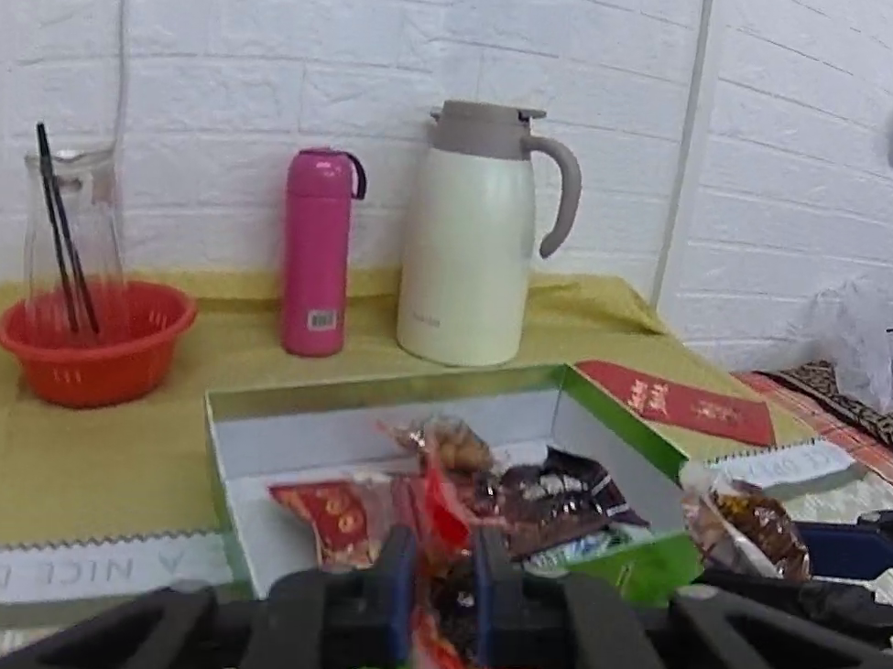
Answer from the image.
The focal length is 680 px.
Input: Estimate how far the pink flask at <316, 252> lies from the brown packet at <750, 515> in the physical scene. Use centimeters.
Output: roughly 52.3 cm
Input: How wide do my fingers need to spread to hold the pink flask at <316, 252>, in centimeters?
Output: roughly 6.4 cm
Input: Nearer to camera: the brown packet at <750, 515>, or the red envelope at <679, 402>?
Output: the brown packet
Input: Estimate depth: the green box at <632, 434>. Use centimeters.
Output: roughly 47.2 cm
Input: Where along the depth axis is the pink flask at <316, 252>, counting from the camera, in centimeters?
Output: roughly 63.2 cm
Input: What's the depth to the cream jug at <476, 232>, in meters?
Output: roughly 0.645 m
